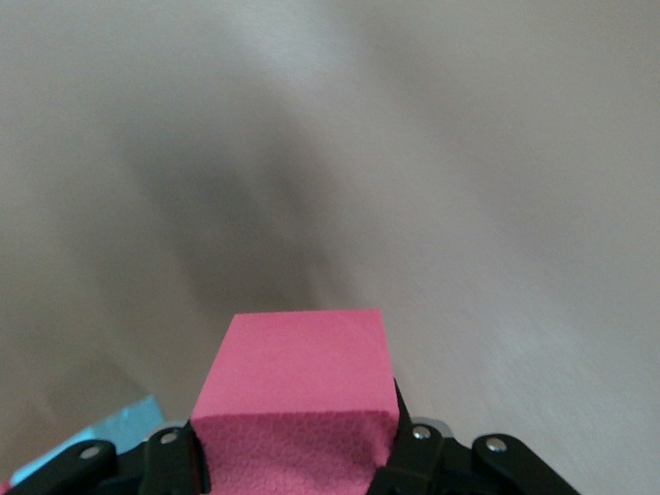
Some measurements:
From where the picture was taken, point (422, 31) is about 27cm away.
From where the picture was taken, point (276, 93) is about 29cm away.
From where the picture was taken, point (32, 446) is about 30cm away.
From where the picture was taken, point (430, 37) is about 27cm away.
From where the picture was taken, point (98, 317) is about 30cm away.
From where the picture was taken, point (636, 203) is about 25cm away.
